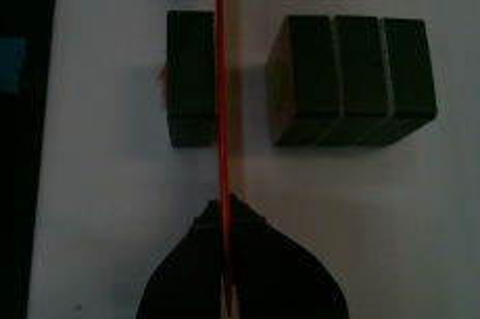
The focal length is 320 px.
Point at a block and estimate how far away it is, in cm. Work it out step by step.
Position in the image: (190, 109)
Endpoints: (168, 79), (213, 79)
Apparent span = 213 - 168 = 45 px
Real span ~ 1.7 cm
Depth = focal length * real span / apparent span = 320 * 1.7 / 45 = 12.1 cm
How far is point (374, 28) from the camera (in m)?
0.131
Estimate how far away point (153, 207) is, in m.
0.147
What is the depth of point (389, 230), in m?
0.154
